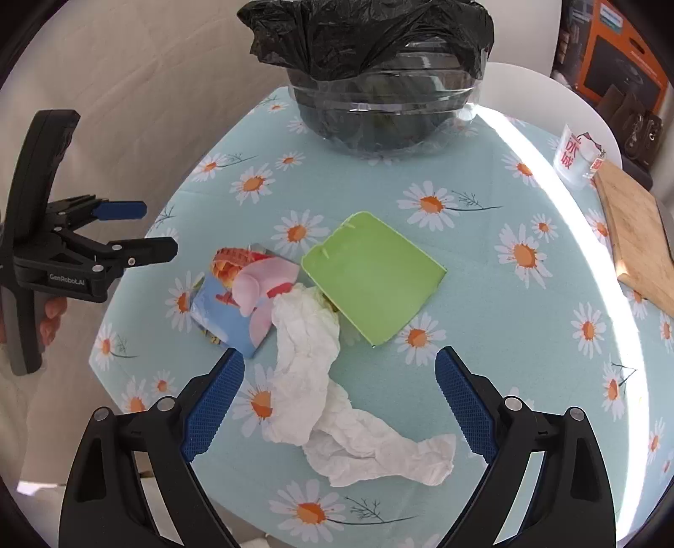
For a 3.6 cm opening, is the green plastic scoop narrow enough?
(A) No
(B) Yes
A
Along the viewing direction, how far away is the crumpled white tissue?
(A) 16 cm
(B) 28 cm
A
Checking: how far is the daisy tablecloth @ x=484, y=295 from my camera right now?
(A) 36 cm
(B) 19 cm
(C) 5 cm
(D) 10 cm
B
